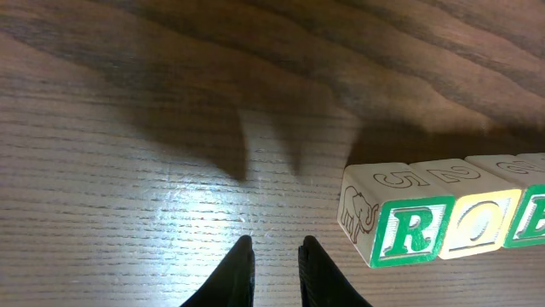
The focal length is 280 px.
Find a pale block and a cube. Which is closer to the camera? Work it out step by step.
Pale block: at (517, 170), depth ≈ 11.9 cm
Cube: at (394, 205), depth ≈ 9.5 cm
Comparison: 9.5 < 11.9
Closer to the camera: cube
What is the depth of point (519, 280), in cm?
18.3
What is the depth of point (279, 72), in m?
0.100
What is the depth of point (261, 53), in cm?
9.6
